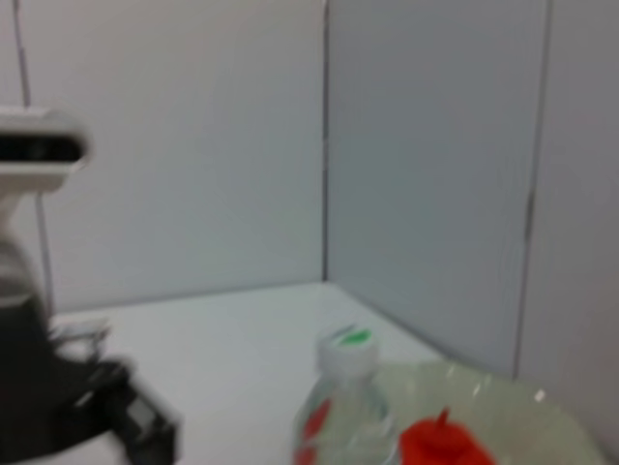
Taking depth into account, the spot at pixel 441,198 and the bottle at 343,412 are 16.4 in apart.
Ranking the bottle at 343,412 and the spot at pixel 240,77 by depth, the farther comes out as the spot at pixel 240,77.
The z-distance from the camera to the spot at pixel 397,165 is 29.2 in.
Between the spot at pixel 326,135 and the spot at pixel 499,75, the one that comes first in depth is the spot at pixel 499,75.
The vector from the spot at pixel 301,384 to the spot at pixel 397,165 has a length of 11.8 in.
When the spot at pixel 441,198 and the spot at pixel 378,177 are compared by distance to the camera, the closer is the spot at pixel 441,198.
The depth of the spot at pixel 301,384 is 24.1 in.
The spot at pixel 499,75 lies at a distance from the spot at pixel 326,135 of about 13.9 in.
